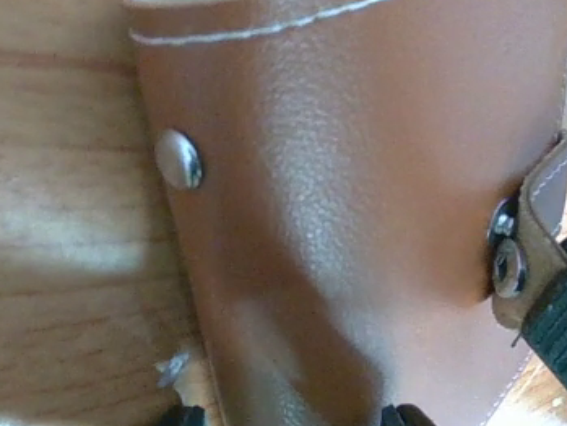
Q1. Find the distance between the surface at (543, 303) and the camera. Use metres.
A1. ~0.097 m.

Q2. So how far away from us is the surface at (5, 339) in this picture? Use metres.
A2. ~0.070 m.

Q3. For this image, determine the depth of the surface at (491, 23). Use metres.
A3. ~0.077 m.

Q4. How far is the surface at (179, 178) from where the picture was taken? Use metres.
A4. ~0.065 m.

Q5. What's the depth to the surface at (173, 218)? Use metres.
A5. ~0.080 m.

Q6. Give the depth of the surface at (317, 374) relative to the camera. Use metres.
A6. ~0.082 m.

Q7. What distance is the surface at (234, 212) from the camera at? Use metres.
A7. ~0.068 m.

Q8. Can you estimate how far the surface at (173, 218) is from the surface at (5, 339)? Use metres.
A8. ~0.024 m.

